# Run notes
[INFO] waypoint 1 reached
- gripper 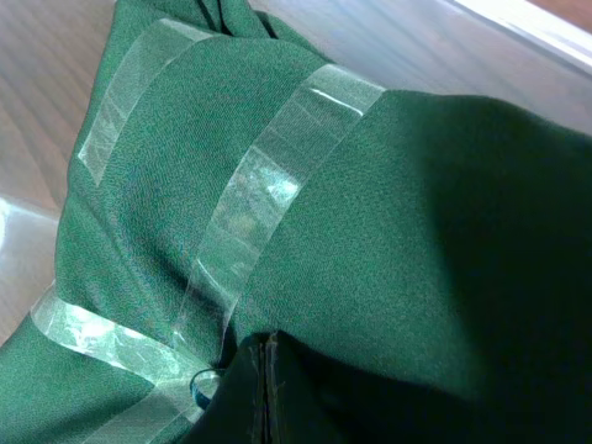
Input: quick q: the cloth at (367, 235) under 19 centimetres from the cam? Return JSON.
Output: {"estimate": true}
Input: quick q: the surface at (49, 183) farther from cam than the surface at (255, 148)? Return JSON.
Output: {"estimate": true}
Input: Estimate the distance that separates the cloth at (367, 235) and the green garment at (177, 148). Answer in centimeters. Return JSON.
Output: {"estimate_cm": 6.5}
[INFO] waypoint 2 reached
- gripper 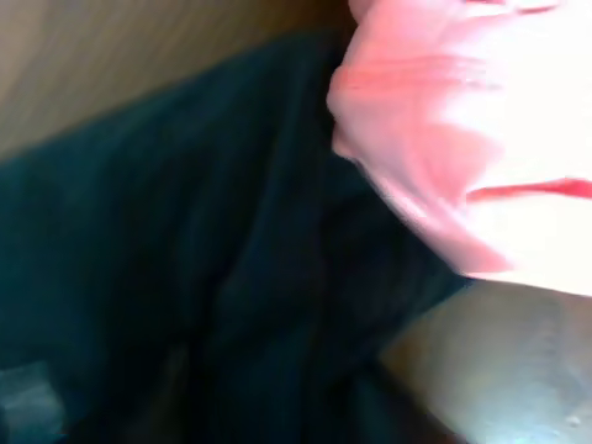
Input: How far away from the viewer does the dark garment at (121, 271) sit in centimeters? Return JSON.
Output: {"estimate_cm": 10.8}
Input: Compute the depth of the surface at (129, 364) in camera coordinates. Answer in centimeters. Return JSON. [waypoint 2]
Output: {"estimate_cm": 10.6}
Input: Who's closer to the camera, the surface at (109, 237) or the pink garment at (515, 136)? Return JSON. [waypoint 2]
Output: {"estimate": "pink garment at (515, 136)"}
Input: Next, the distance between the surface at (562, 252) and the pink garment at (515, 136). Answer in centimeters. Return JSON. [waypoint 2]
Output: {"estimate_cm": 2.1}
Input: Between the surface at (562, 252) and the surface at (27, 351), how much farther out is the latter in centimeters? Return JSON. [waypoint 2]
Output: {"estimate_cm": 4.6}
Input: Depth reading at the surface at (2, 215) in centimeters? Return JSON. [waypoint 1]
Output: {"estimate_cm": 20.5}
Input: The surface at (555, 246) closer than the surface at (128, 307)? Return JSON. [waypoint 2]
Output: {"estimate": true}
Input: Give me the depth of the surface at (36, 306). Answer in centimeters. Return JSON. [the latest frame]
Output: {"estimate_cm": 11.3}
